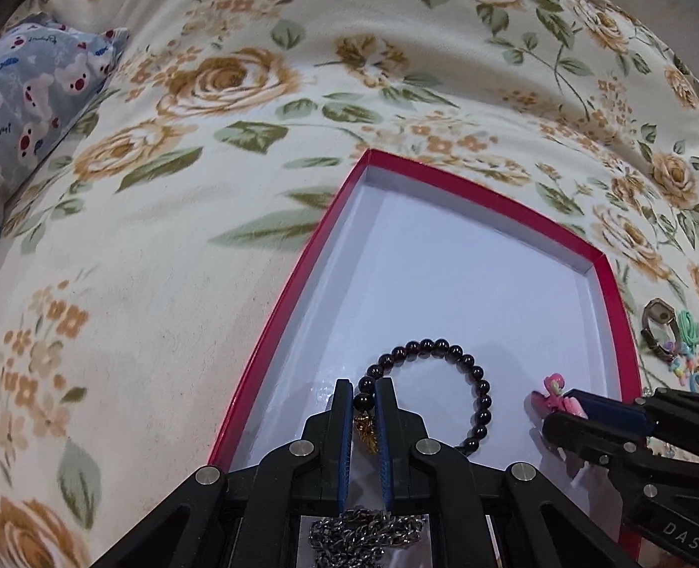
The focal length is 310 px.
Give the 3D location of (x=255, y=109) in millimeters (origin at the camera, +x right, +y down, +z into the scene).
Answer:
(-110, -205, 306)

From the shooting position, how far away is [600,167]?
1.146ft

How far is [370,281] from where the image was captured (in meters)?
0.17

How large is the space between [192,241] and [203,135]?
164 mm

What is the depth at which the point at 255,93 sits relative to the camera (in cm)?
31.7

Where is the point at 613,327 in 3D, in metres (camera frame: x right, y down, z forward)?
(0.191, 0.027, 0.160)

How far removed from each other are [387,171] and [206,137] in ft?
0.67

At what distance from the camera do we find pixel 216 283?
0.16 metres

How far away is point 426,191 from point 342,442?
18.3cm

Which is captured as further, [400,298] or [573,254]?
[573,254]

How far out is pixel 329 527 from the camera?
0.09 meters

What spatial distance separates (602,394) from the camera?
0.14 metres

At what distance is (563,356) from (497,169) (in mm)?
216

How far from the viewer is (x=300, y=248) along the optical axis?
0.574 ft

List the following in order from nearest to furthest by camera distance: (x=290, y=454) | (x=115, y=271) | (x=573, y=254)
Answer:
(x=290, y=454)
(x=115, y=271)
(x=573, y=254)

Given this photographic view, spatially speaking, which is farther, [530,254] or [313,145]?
[313,145]

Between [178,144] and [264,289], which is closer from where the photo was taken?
[264,289]

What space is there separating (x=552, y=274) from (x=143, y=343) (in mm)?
278

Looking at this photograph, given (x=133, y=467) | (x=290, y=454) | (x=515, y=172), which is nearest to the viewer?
(x=290, y=454)

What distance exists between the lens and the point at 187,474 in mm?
107

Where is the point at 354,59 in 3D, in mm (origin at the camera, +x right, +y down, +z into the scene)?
(3, -304, 334)

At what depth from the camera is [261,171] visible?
0.24 meters

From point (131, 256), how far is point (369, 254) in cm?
16.7
